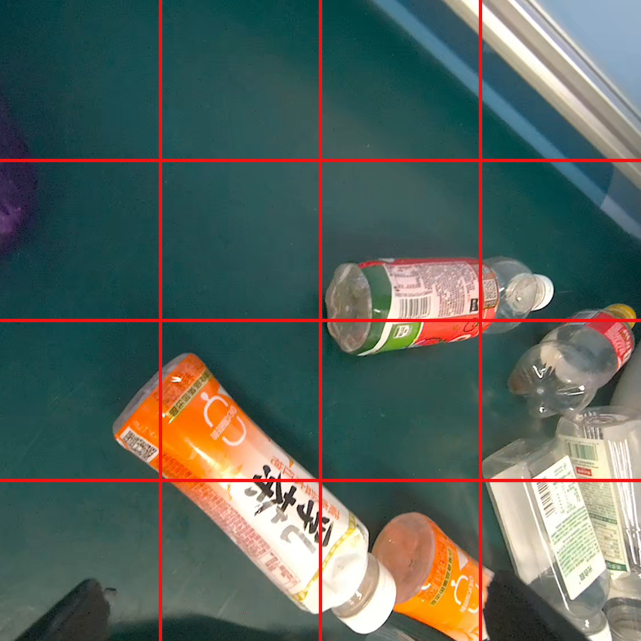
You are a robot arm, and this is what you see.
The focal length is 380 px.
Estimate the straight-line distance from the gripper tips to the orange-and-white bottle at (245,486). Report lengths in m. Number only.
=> 0.106
